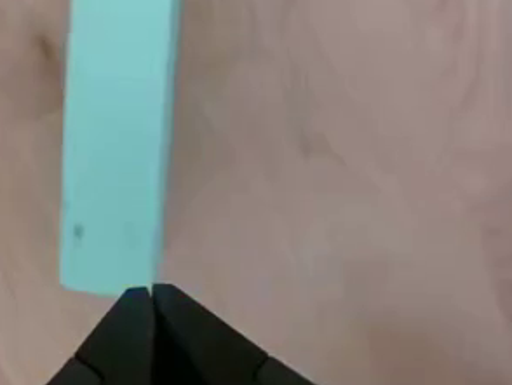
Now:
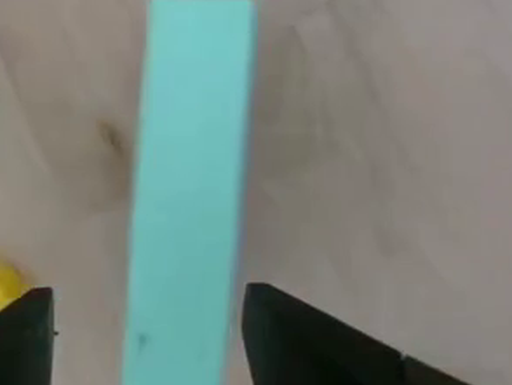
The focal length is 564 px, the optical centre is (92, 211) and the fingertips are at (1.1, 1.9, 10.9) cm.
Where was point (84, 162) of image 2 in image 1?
[16, 72]
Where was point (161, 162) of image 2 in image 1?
[93, 57]
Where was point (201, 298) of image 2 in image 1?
[133, 188]
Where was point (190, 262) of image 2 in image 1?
[123, 153]
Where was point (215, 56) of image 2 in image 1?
out of view
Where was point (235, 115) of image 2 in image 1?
[165, 8]
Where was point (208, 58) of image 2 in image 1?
out of view
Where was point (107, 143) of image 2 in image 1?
[39, 53]
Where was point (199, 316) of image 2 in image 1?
[132, 205]
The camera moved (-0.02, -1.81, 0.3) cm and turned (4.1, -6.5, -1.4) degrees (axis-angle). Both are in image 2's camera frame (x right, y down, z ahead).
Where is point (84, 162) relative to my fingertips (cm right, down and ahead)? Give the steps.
Match in image 1: (16, 72)
Lens distortion: small
Corrected for the turn = (16, 72) rotated by (-4.1, 6.5, 1.4) degrees = (84, 114)
Shift in y = 114 - 162 = -48 px
Pixels from centre = 114 - 211 = -97 px
Depth = (focal length * move down - pixels from centre * move ahead) / shift = (564 * (-1.81) - (-97) * 0.3) / (-48) = (-1020.84 - (-29.1)) / (-48) = -991.74 / (-48) = 20.7 cm
Right of the camera = (x - centre x) * depth / focal length = (84 - 92) * 20.7 / 564 = -0.3 cm
Down from the camera = (y - centre y) * depth / focal length = (162 - 211) * 20.7 / 564 = -1.8 cm
Offset = (right, down, depth) - fingertips = (-0.3, -1.8, 20.7) - (1.1, 1.9, 10.9) = (-1.4, -3.7, 9.8) cm
Is that point where the fingertips would close? no
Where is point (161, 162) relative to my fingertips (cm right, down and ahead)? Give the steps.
Match in image 1: (93, 57)
Lens distortion: small
Corrected for the turn = (93, 57) rotated by (-4.1, 6.5, 1.4) degrees = (160, 100)
Shift in y = 100 - 162 = -62 px
Pixels from centre = 100 - 211 = -111 px
Depth = (focal length * move down - pixels from centre * move ahead) / shift = (564 * (-1.81) - (-111) * 0.3) / (-62) = (-1020.84 - (-33.3)) / (-62) = -987.54 / (-62) = 15.9 cm
Right of the camera = (x - centre x) * depth / focal length = (161 - 92) * 15.9 / 564 = 1.9 cm
Down from the camera = (y - centre y) * depth / focal length = (162 - 211) * 15.9 / 564 = -1.4 cm
Offset = (right, down, depth) - fingertips = (1.9, -1.4, 15.9) - (1.1, 1.9, 10.9) = (0.8, -3.3, 5.0) cm
Is that point where the fingertips would close? no
